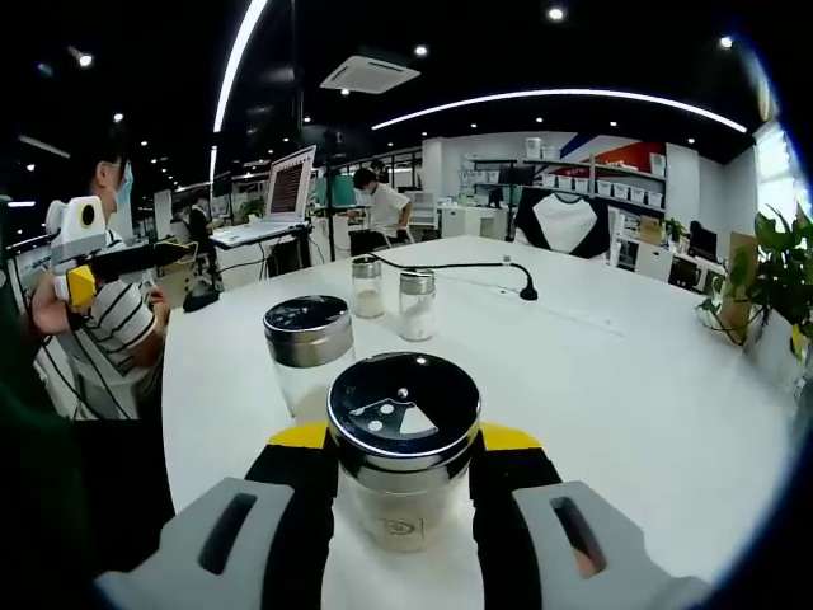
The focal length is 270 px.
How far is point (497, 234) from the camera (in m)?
3.948
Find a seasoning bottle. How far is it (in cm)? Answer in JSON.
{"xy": [309, 329], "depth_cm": 13.1}
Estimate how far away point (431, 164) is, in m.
5.774
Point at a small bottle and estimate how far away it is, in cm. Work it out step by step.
Position in the image: (416, 282)
Edges: (417, 270), (417, 339)
Apparent span = 339 - 270 = 69 px
Real span ≈ 9.0 cm
Distance = focal length * real span / apparent span = 270 * 9.0 / 69 = 35.2 cm
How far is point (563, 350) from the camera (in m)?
0.311
